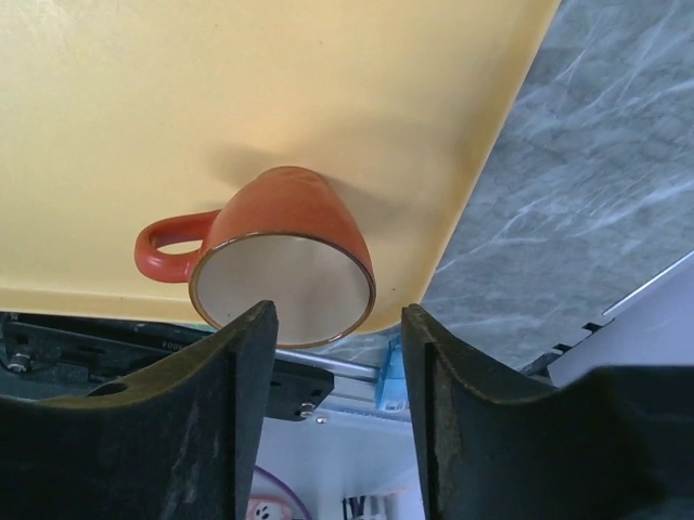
[INFO] far object pixel (389, 304) vs pixel (570, 166): pixel (389, 304)
[INFO] far object pixel (492, 200) vs pixel (341, 112): pixel (492, 200)
[INFO] far object pixel (295, 92) vs pixel (54, 220): pixel (54, 220)
